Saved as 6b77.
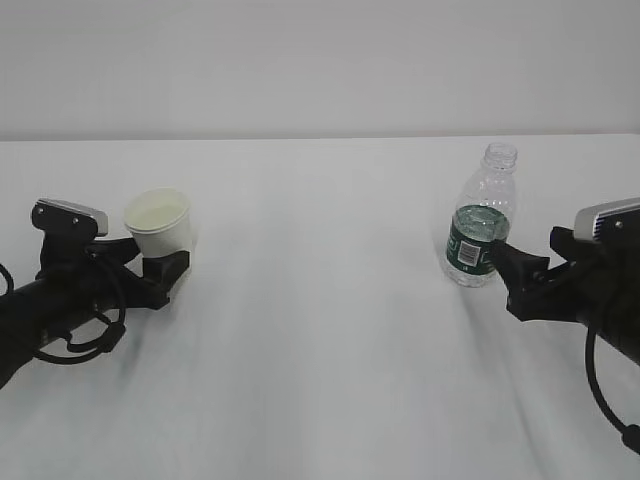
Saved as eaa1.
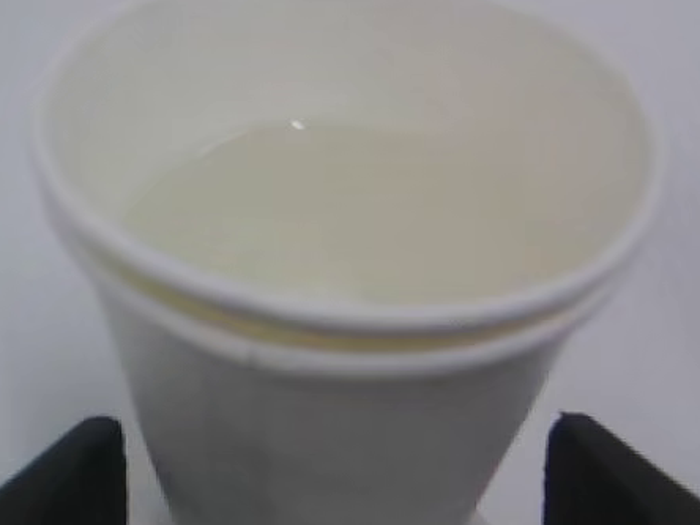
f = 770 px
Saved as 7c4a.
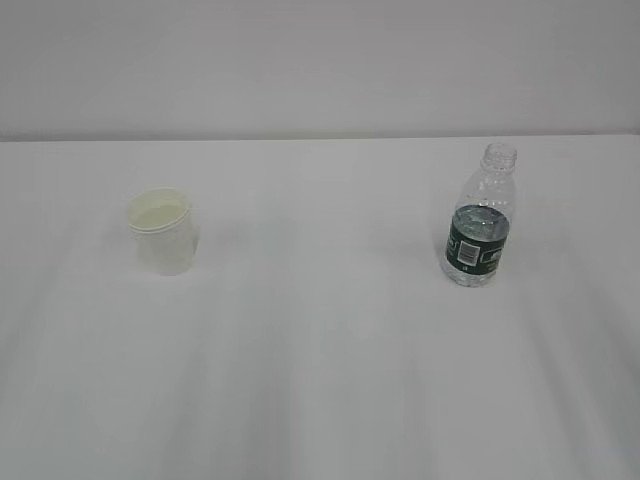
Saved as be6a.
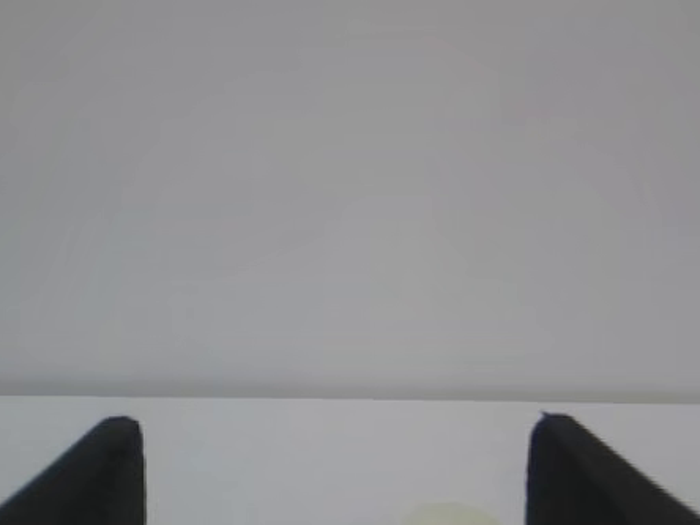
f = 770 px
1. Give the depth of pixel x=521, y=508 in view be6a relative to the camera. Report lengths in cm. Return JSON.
{"answer_cm": 58.8}
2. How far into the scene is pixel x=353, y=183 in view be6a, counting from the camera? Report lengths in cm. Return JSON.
{"answer_cm": 63.3}
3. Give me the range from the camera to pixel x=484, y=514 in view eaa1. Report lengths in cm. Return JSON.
{"answer_cm": 13.5}
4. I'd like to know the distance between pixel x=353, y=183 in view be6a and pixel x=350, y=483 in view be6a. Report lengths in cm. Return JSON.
{"answer_cm": 23.7}
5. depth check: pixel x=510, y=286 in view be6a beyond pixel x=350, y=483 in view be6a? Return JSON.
{"answer": true}
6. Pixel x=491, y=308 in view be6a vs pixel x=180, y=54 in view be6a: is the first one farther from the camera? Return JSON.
{"answer": true}
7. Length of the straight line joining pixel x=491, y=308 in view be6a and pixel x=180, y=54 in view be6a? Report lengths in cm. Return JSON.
{"answer_cm": 34.5}
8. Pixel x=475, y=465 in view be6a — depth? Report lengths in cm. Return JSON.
{"answer_cm": 63.0}
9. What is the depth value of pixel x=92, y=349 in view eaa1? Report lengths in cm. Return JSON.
{"answer_cm": 15.5}
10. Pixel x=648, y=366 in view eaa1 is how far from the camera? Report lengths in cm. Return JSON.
{"answer_cm": 16.6}
